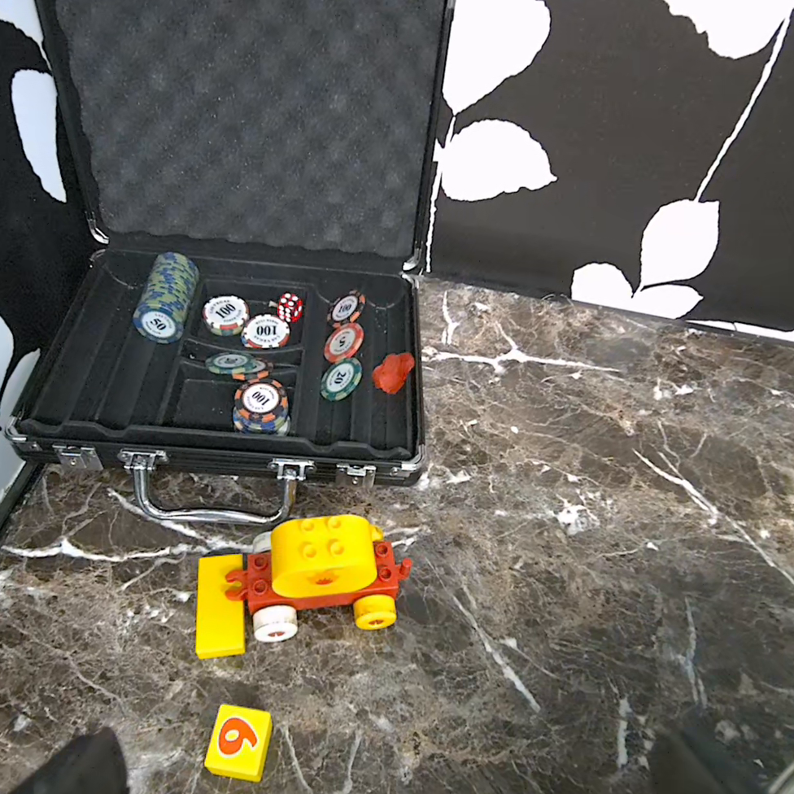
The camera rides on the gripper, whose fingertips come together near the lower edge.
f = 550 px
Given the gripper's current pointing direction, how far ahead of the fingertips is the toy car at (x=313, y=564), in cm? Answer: 18.8 cm
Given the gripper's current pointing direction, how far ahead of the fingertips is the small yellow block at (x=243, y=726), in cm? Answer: 13.7 cm
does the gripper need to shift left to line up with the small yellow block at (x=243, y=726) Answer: yes
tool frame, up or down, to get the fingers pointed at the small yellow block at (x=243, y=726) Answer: down
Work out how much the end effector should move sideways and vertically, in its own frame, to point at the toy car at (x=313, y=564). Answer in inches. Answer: left 1.6 in, down 4.3 in
